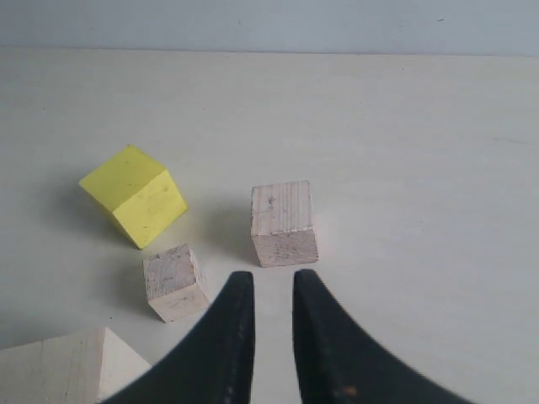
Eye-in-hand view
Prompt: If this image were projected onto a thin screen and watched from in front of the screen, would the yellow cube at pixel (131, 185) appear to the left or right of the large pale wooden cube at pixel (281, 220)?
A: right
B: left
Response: B

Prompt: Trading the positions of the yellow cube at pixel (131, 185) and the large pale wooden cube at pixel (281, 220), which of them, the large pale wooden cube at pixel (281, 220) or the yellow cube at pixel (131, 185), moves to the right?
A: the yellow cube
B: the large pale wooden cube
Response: A

